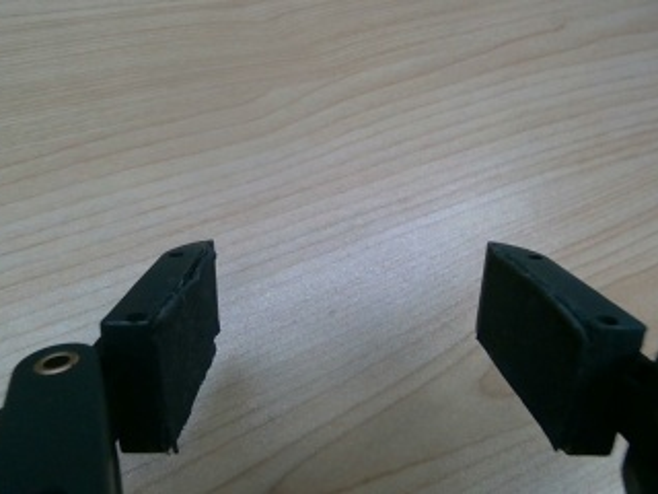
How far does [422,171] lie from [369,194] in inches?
0.91

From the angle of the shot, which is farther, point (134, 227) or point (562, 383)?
point (134, 227)

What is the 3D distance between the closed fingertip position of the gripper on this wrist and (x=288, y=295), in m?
0.02

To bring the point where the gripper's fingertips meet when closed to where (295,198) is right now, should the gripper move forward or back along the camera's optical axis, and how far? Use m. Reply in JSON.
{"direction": "forward", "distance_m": 0.034}

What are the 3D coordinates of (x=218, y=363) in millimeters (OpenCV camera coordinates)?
(-29, 31, 116)

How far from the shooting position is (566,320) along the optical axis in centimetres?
7.3

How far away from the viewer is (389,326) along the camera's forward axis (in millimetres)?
127

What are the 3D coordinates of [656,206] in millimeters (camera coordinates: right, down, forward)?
(116, -14, 163)

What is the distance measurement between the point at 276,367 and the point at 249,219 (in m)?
0.05

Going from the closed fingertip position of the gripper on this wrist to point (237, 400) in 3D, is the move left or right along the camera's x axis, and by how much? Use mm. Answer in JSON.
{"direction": "left", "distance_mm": 27}

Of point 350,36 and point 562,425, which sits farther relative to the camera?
point 350,36

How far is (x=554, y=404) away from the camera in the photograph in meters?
0.08

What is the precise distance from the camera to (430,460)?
110 millimetres

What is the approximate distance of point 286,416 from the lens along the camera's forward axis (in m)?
0.11

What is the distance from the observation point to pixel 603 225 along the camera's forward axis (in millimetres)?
156

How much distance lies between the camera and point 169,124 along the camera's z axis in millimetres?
160

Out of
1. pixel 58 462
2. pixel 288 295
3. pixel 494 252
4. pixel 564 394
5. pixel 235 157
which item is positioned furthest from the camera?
pixel 235 157

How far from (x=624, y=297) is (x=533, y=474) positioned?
0.06 m

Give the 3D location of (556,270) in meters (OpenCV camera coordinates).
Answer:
(0.043, 0.004, 0.086)

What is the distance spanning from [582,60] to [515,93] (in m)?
0.05

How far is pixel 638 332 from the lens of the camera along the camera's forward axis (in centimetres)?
6.8

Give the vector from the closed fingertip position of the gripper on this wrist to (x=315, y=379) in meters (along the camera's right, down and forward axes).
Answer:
(-0.007, 0.027, 0.003)

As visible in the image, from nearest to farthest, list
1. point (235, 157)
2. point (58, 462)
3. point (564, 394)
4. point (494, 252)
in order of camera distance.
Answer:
point (58, 462) → point (564, 394) → point (494, 252) → point (235, 157)

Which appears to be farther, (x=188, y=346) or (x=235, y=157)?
(x=235, y=157)

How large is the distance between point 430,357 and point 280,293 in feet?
0.15

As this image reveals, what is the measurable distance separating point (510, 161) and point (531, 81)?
0.05m

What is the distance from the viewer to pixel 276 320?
0.12m
